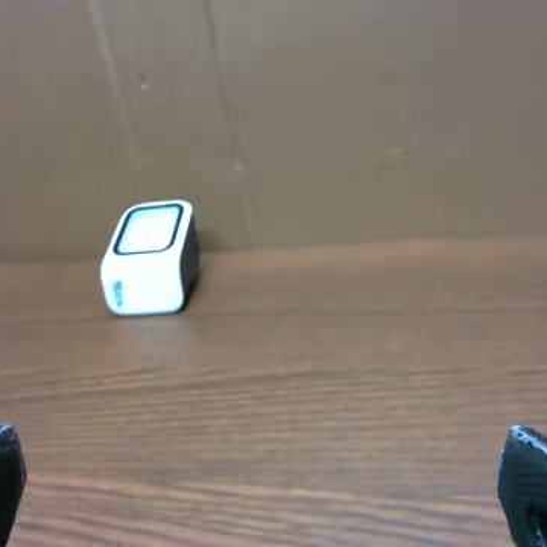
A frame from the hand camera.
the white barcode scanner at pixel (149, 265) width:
10.5 cm.
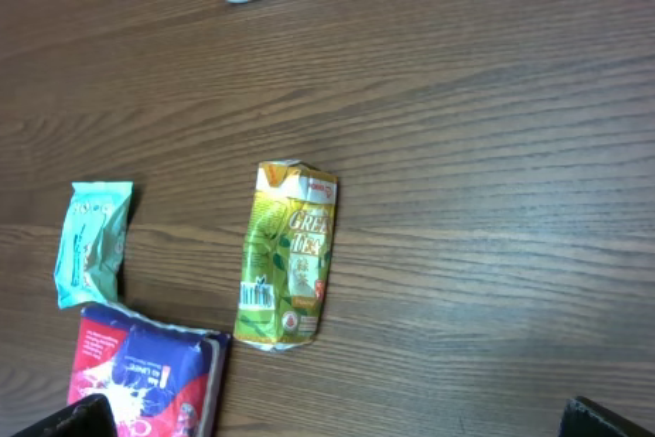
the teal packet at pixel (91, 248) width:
6.3 cm.
